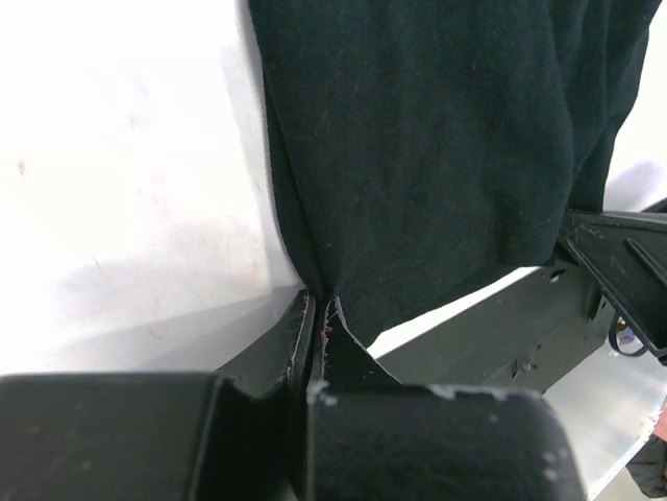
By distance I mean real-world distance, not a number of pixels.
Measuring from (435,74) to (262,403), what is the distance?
13.1 centimetres

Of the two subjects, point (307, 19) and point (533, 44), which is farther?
point (533, 44)

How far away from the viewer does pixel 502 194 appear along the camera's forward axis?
181mm

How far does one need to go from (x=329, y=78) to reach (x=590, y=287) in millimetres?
280

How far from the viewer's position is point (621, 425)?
0.572 meters

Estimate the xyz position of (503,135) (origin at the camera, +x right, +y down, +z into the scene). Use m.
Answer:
(0.071, -0.049, 0.167)

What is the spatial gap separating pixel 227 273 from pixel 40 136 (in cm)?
6.0

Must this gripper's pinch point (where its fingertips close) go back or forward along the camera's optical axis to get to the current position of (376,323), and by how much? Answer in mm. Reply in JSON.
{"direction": "forward", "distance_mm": 24}

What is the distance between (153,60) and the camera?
96 mm

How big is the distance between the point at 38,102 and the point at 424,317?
168mm

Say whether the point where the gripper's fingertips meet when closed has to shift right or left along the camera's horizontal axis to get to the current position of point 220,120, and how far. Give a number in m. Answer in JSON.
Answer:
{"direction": "left", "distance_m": 0.025}

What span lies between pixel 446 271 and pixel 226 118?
118 mm

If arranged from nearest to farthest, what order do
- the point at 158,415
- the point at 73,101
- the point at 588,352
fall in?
the point at 158,415 < the point at 73,101 < the point at 588,352

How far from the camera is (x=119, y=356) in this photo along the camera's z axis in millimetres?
120

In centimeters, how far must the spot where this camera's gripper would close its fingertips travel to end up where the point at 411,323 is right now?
6.4

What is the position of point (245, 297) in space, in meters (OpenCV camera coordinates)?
(-0.029, 0.014, 0.137)

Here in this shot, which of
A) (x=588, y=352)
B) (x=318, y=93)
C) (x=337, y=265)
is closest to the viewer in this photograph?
(x=318, y=93)

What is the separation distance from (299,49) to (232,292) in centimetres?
7.5

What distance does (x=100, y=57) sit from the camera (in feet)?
0.295

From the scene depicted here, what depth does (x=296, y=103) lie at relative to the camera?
4.57 inches

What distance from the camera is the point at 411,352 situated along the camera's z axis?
0.203m

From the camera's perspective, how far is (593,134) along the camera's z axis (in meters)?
0.200

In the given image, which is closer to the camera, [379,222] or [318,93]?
[318,93]

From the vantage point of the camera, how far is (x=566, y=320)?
30.3cm

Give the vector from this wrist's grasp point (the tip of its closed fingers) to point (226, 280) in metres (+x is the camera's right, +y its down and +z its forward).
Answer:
(-0.028, -0.009, -0.019)

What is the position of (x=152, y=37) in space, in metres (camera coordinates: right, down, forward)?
(-0.041, -0.050, 0.094)

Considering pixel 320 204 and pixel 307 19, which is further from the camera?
pixel 320 204
